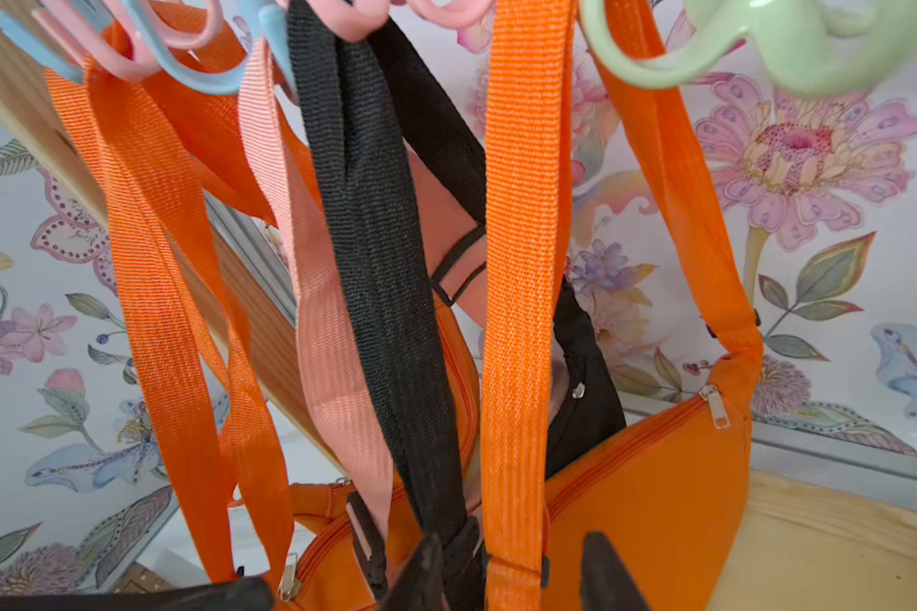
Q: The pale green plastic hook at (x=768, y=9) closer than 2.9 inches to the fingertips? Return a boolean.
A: False
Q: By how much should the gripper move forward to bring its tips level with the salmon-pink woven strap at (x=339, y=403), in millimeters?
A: 108 millimeters.
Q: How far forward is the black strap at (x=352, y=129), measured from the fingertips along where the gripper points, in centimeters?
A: 9.0 centimeters.
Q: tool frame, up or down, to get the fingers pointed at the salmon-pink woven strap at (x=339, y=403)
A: Down.
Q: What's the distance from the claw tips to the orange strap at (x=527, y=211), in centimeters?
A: 8.2 centimeters.
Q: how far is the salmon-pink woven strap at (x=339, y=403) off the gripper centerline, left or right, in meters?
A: Left: 0.082 meters.
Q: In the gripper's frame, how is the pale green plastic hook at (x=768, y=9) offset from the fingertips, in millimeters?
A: Right: 50 millimeters; up: 97 millimeters; forward: 41 millimeters.
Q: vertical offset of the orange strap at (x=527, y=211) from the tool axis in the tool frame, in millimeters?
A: Up: 53 millimeters.
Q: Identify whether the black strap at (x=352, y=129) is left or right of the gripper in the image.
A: Left.
